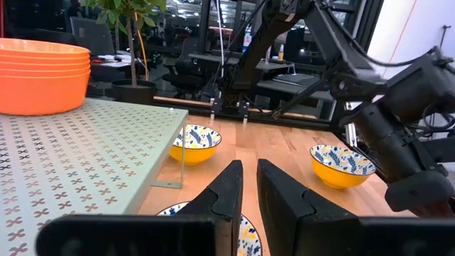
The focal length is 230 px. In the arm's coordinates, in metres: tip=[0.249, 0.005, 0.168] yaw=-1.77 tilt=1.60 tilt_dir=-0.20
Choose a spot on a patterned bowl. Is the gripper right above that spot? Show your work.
Patterned bowl: pixel (247, 244)
Going straight down, the gripper lands at: (236, 248)
Gap right in the picture ≈ 0.027 m
Gap up in the picture ≈ 0.090 m
Picture right, in the arm's axes = (cos(yaw), sin(yaw)) = (cos(-1.77), sin(-1.77)) = (-0.198, -0.980)
Picture up, in the arm's axes = (-sin(yaw), cos(yaw)) = (0.980, -0.198)
Move = gap right × picture right + gap up × picture up = 0.027 × (-0.198, -0.980) + 0.090 × (0.980, -0.198) = (0.083, -0.044) m
Target = tip + move = (0.249, 0.005) + (0.083, -0.044) = (0.332, -0.039) m
Distance to move = √(0.083² + (-0.044)²) = 0.094 m
Lined up (within 0.02 m)? 0.094 ≥ 0.02, so no
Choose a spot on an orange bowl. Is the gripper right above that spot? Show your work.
Orange bowl: pixel (33, 96)
Going straight down, the gripper lands at: (236, 248)
Gap right in the picture ≈ -0.226 m
Gap up in the picture ≈ 0.153 m
Picture right, in the arm's axes = (cos(yaw), sin(yaw)) = (cos(-1.77), sin(-1.77)) = (-0.198, -0.980)
Picture up, in the arm's axes = (-sin(yaw), cos(yaw)) = (0.980, -0.198)
Move = gap right × picture right + gap up × picture up = -0.226 × (-0.198, -0.980) + 0.153 × (0.980, -0.198) = (0.195, 0.191) m
Target = tip + move = (0.249, 0.005) + (0.195, 0.191) = (0.444, 0.196) m
Distance to move = √(0.195² + 0.191²) = 0.273 m
Lined up (within 0.02 m)? 0.273 ≥ 0.02, so no
